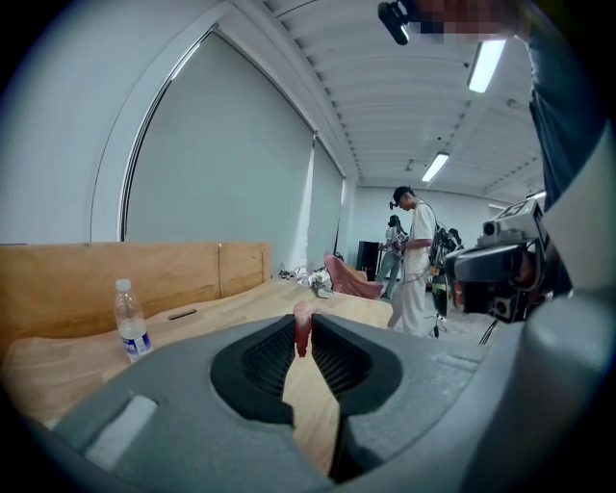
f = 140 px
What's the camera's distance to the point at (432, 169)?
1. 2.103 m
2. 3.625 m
1
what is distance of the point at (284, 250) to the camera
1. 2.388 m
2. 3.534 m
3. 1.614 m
3
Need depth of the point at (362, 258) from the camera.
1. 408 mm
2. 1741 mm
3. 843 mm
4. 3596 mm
4
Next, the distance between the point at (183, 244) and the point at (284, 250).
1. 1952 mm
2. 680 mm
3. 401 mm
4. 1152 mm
4
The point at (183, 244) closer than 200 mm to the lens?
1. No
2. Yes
1
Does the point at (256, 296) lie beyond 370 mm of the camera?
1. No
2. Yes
2
